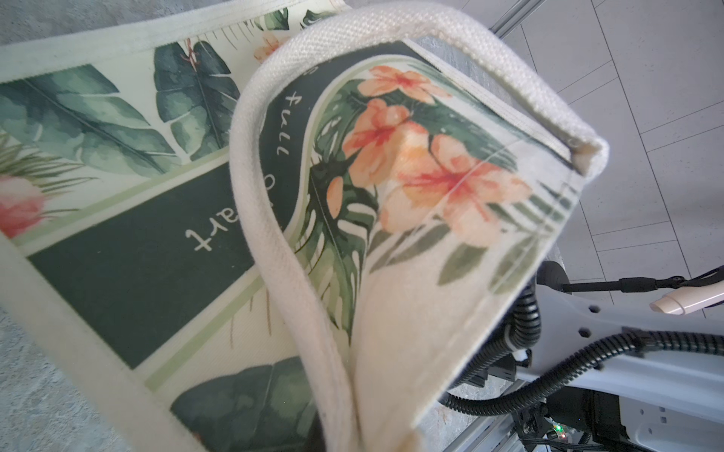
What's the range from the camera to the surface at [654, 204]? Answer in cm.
54.3 centimetres

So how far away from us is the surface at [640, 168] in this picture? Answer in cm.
55.5 centimetres

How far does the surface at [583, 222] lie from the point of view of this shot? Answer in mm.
643 millimetres

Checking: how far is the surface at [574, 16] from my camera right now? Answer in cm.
61.5 centimetres

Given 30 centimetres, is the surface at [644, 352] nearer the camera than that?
yes

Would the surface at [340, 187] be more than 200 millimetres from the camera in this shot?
no

